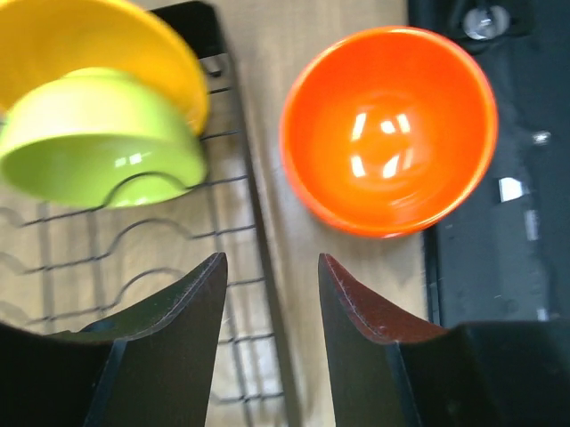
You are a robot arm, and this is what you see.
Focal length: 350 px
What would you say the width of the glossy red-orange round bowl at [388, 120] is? Roughly 11.4 cm.
